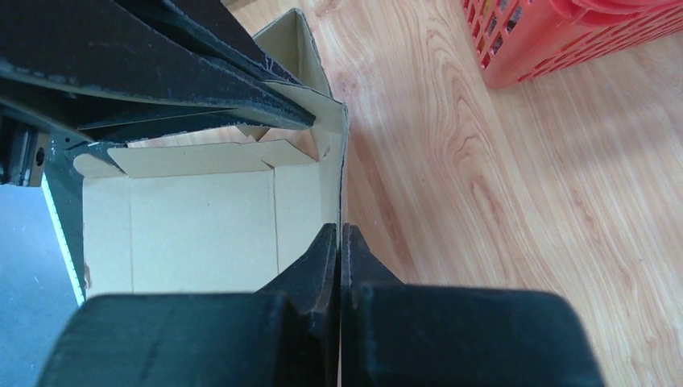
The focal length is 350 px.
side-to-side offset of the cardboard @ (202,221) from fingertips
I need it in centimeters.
14.3 left

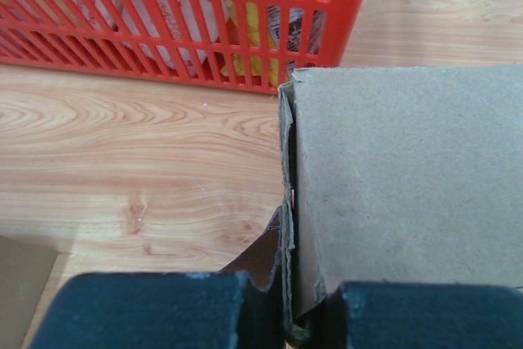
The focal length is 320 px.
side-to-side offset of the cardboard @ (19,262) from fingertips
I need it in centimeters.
18.2 left

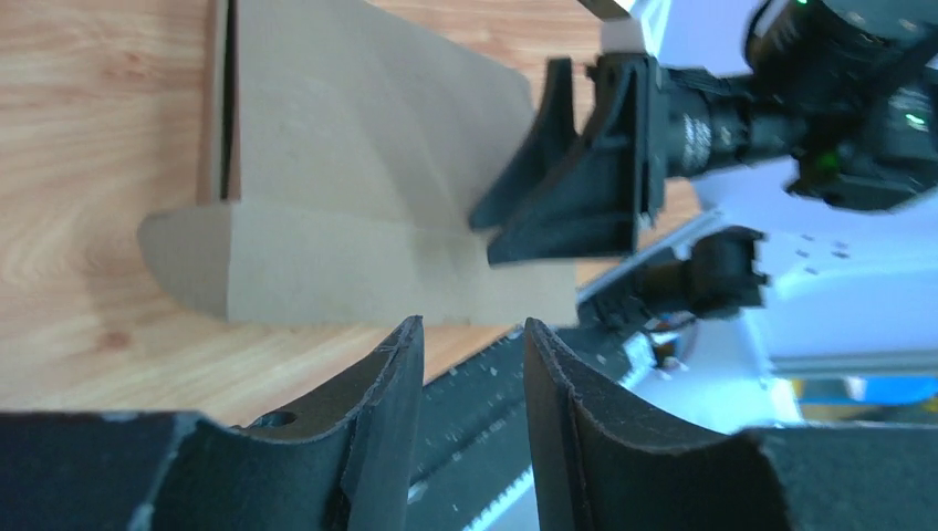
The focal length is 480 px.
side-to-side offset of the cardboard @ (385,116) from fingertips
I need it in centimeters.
6.0 left

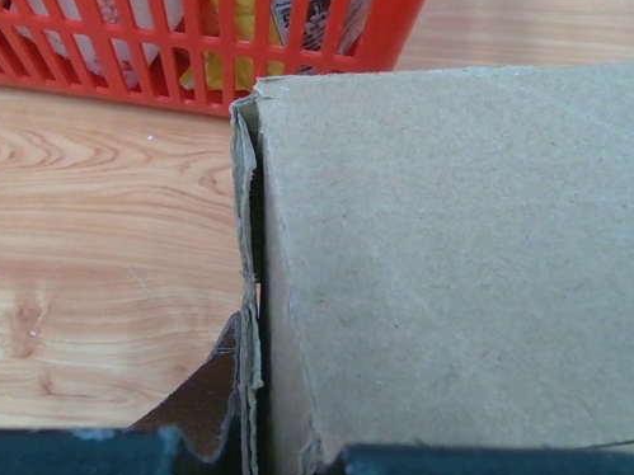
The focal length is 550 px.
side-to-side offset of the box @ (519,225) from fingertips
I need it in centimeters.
4.5 right

